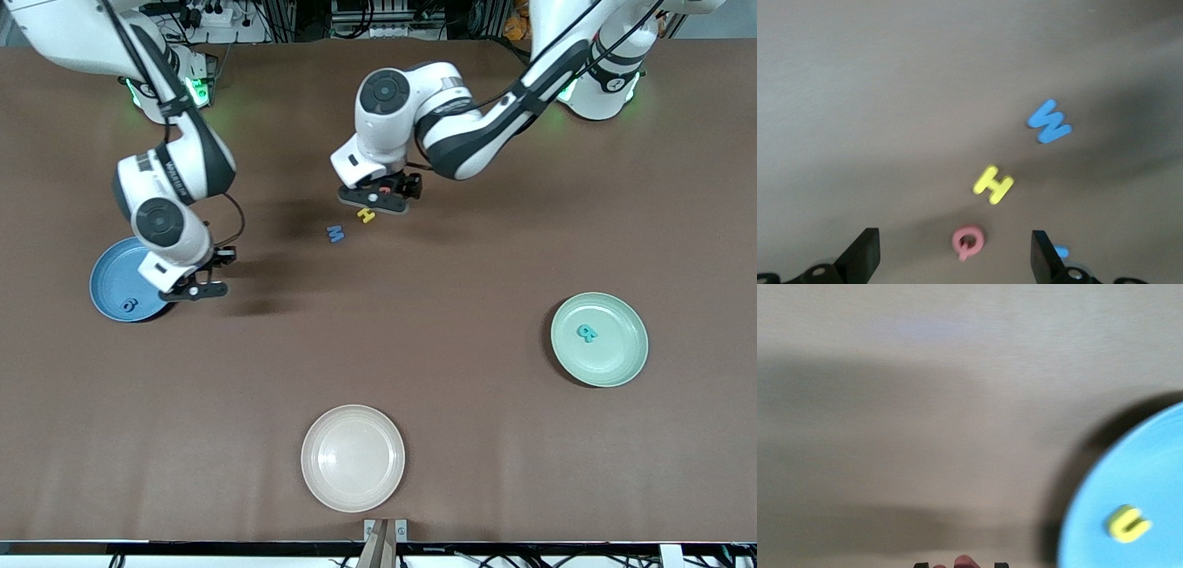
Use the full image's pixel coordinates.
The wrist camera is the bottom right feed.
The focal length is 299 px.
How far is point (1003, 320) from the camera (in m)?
0.165
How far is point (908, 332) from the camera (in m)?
0.162
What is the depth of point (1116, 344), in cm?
17.7
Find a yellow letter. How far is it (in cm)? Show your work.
Pixel: (1127, 523)
Endpoints: (1115, 511), (1138, 537)
Span in the image = sqrt((1138 - 1115)^2 + (537 - 511)^2) = 35 px
Real span: about 2.6 cm
Depth = focal length * real span / span in the image = 299 * 2.6 / 35 = 22.2 cm
